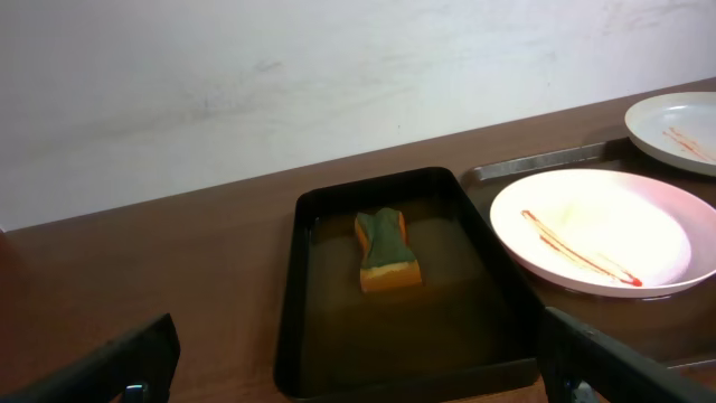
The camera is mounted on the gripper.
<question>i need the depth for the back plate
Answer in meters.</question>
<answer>0.468 metres.</answer>
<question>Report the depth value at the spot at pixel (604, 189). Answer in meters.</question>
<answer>0.393 metres.</answer>
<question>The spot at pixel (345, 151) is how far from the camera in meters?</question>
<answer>0.617 metres.</answer>
